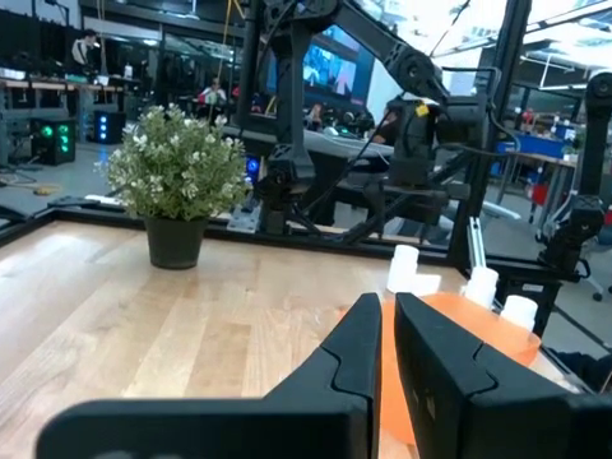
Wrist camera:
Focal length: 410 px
Q: So how far away from us is the spot at pixel (407, 279) in this picture? In mm, please. Digits only.
A: 610
Q: ok so the spot at pixel (277, 246) and the spot at pixel (47, 96), which one is further away from the camera in this shot
A: spot at pixel (47, 96)
Q: What distance separates the spot at pixel (93, 348) from the camera? In mm, please. Digits only.
A: 394
Q: When you look at this photo, can you tell me which of the two, the spot at pixel (128, 91) or the spot at pixel (457, 228), is positioned farther away from the camera that took it?
A: spot at pixel (128, 91)
